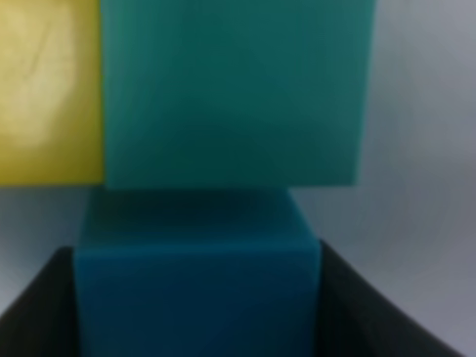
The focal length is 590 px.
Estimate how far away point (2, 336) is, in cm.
9.8
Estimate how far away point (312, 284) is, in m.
0.103
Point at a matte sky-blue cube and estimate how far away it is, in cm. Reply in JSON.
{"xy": [195, 274], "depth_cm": 10.0}
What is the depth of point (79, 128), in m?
0.086
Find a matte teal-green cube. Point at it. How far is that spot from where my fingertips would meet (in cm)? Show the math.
Where the fingertips would meet: pixel (177, 271), depth ~ 12.0 cm
Matte teal-green cube: pixel (237, 54), depth ~ 8.4 cm
Ahead = object depth - fingertip depth = 8.4 - 12.0 = -3.6 cm
Right of the fingertips ~ 0.8 cm
Down from the fingertips ~ -4.0 cm
Distance = sqrt(ahead**2 + right**2 + down**2) = sqrt((-3.6)**2 + 0.8**2 + (-4.0)**2) = 5.4 cm
